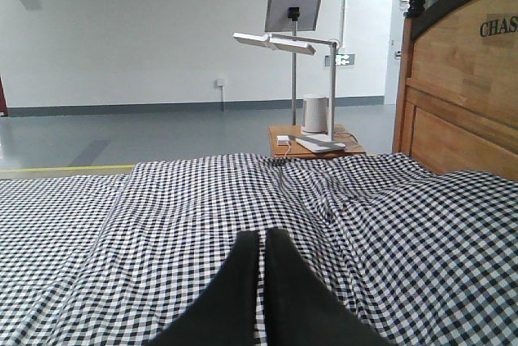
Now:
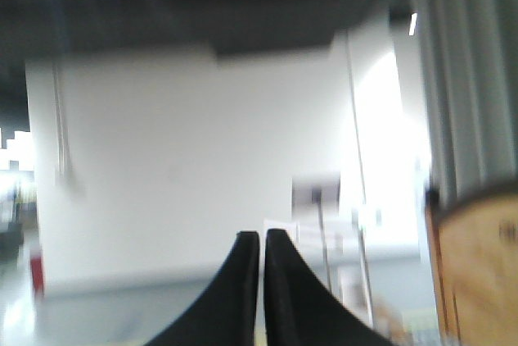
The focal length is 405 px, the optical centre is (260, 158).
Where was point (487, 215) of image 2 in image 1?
[473, 8]
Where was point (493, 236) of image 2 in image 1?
[473, 32]
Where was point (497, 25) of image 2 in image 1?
out of view
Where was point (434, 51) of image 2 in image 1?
out of view
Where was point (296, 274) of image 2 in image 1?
on the gripper
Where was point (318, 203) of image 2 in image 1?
[293, 23]
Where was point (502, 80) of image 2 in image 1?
out of view
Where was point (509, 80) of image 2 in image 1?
out of view
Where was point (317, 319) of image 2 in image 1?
on the gripper
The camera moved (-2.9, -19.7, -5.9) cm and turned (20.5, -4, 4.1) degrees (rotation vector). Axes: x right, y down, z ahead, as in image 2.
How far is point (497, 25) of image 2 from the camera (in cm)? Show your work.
Match in image 1: out of view, so can't triangulate
Depth: about 112.0 cm
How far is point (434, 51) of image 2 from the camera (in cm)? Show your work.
Match in image 1: out of view, so can't triangulate
Depth: about 150.6 cm
